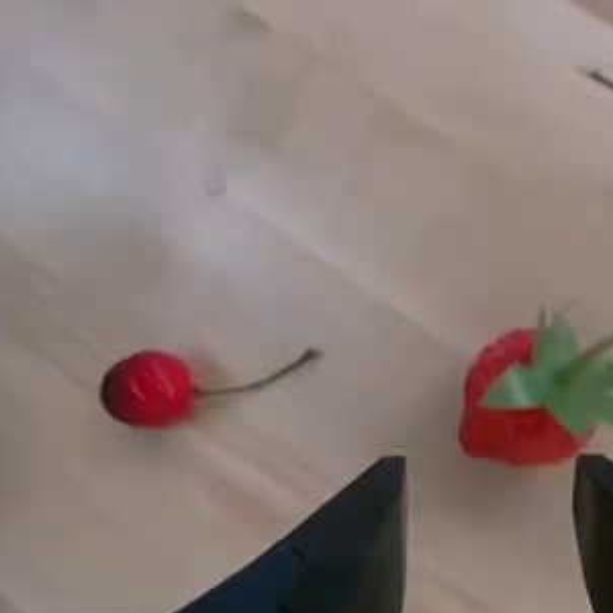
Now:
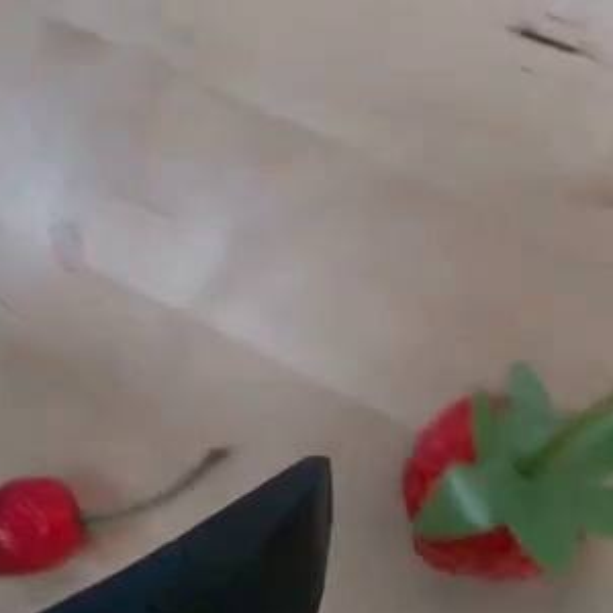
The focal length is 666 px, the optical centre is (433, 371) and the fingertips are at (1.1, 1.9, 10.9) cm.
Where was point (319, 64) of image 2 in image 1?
[433, 71]
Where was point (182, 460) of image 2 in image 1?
[279, 355]
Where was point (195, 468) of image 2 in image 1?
[291, 364]
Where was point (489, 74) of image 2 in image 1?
[559, 100]
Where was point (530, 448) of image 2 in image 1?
[564, 362]
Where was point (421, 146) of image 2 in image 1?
[499, 144]
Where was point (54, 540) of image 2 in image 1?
[176, 404]
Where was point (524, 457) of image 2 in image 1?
[560, 368]
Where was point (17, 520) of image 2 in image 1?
[148, 383]
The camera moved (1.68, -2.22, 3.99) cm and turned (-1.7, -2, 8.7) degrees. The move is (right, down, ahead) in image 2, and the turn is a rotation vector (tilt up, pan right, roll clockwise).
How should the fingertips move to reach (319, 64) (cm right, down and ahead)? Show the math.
Same point in image 1: (433, 71)
Lens distortion: small
Without the rotation = (433, 71) rotated by (1.7, 2, -8.7) degrees = (409, 49)
Disparity in x = 409 - 319 = 90 px
Pixels from centre = 409 - 433 = -24 px
Depth = (focal length · move right - pixels from centre · move ahead) / disparity = (666 · 1.68 - (-24) · 3.99) / 90 = (1118.88 - (-95.76)) / 90 = 1214.64 / 90 = 13.5 cm
Right of the camera = (x - centre x) · depth / focal length = (319 - 433) · 13.5 / 666 = -2.3 cm
Down from the camera = (y - centre y) · depth / focal length = (64 - 371) · 13.5 / 666 = -6.2 cm
Offset = (right, down, depth) - fingertips = (-2.3, -6.2, 13.5) - (1.1, 1.9, 10.9) = (-3.4, -8.1, 2.6) cm
Between the fingers? no
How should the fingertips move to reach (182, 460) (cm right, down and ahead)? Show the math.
Same point in image 1: (279, 355)
Lens distortion: small
Without the rotation = (279, 355) rotated by (1.7, 2, -8.7) degrees = (301, 357)
Disparity in x = 301 - 182 = 119 px
Pixels from centre = 301 - 433 = -132 px
Depth = (focal length · move right - pixels from centre · move ahead) / disparity = (666 · 1.68 - (-132) · 3.99) / 119 = (1118.88 - (-526.68)) / 119 = 1645.56 / 119 = 13.8 cm
Right of the camera = (x - centre x) · depth / focal length = (182 - 433) · 13.8 / 666 = -5.2 cm
Down from the camera = (y - centre y) · depth / focal length = (460 - 371) · 13.8 / 666 = 1.8 cm
Offset = (right, down, depth) - fingertips = (-5.2, 1.8, 13.8) - (1.1, 1.9, 10.9) = (-6.3, -0.1, 2.9) cm
Between the fingers? no
